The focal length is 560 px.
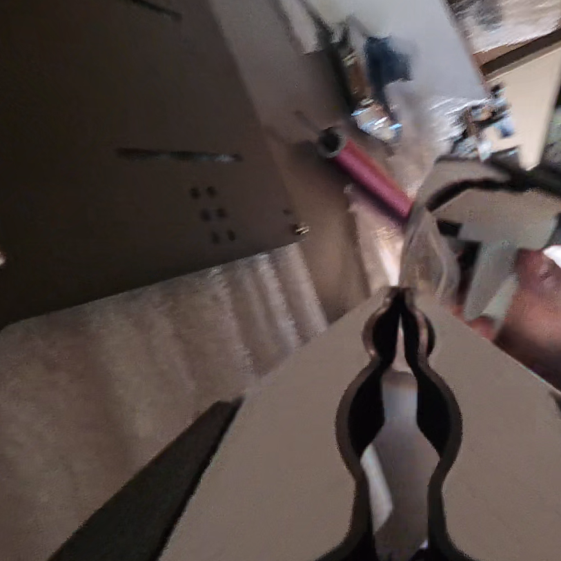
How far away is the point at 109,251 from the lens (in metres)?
0.163

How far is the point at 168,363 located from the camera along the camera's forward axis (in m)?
0.174

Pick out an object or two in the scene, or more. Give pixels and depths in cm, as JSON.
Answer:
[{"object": "pink tube", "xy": [370, 172], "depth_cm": 37.3}]

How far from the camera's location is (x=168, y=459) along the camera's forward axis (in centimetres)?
8.7

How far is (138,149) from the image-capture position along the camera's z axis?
0.622 ft

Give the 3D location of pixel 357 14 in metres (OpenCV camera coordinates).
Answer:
(0.062, -0.195, 0.441)

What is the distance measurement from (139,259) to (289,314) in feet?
0.283

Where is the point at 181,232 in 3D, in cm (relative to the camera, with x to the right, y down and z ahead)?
(-2.9, -1.3, 19.1)

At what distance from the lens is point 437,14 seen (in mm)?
452

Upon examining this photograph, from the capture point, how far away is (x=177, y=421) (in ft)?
0.552

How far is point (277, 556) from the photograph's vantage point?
6.8cm

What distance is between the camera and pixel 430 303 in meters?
0.119
